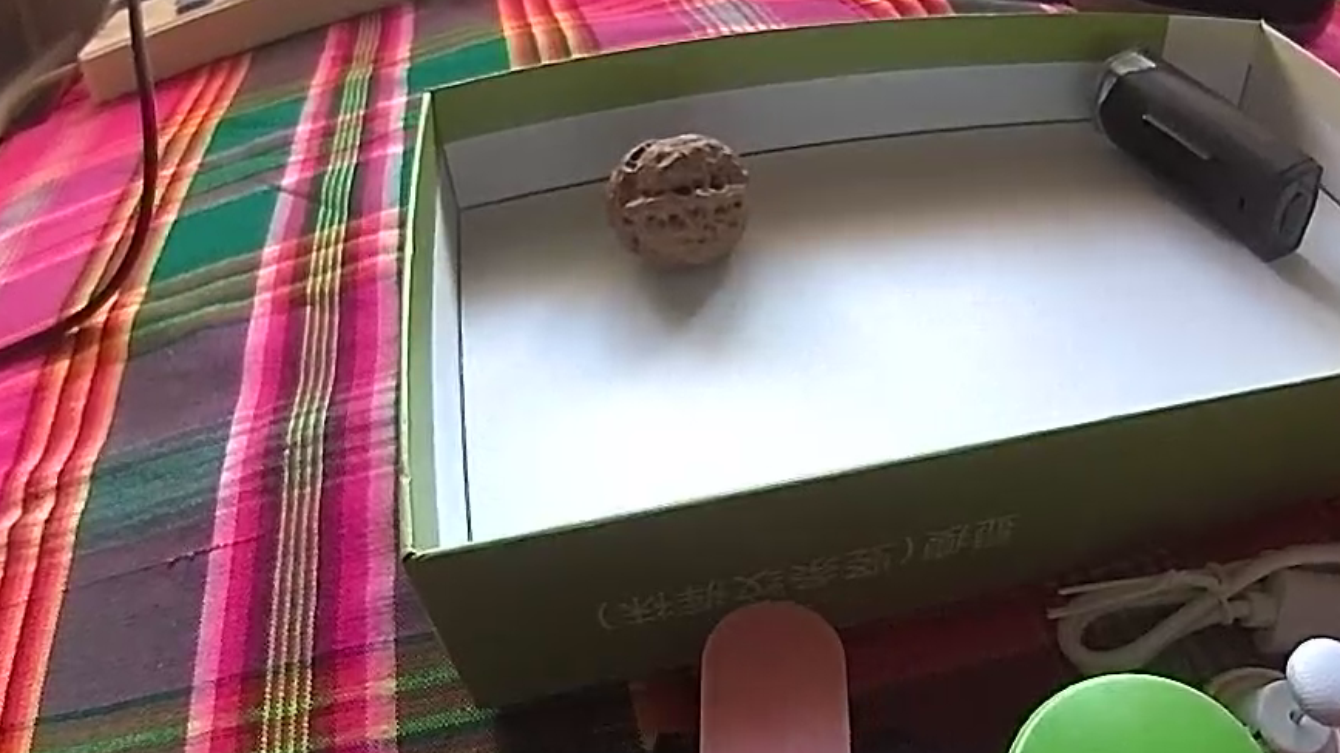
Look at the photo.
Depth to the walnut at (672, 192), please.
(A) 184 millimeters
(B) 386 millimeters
A

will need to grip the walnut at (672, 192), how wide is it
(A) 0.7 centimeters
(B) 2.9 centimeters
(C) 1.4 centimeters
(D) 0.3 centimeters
B

